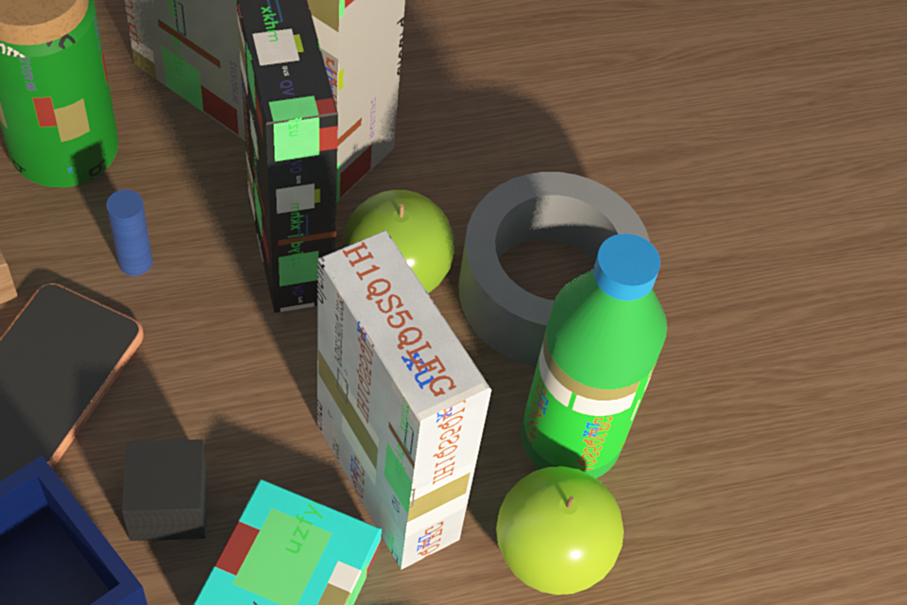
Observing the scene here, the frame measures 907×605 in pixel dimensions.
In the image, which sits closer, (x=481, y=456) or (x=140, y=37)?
(x=481, y=456)

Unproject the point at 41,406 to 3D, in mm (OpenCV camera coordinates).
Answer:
(-233, 59, 827)

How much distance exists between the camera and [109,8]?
100.0 centimetres

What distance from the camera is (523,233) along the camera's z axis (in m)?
0.914

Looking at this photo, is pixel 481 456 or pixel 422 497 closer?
pixel 422 497

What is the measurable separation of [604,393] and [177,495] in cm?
23.0

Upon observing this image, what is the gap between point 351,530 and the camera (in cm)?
78.0

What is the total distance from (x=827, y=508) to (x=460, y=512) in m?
0.221

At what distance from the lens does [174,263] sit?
895 mm

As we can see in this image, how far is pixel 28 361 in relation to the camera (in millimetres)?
842

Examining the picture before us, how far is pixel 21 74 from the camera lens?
0.821m

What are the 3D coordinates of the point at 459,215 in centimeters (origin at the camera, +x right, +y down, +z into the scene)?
(0.4, -5.6, 93.2)

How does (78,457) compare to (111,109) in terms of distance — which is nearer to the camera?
(78,457)

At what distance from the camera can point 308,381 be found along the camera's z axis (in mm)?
859

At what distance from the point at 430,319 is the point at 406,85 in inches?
13.37

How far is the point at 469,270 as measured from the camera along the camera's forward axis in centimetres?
85.7

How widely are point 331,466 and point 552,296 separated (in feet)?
0.585

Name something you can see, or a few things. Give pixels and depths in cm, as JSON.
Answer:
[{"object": "bottle", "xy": [596, 360], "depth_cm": 72.7}, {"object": "box", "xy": [397, 397], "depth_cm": 67.1}]
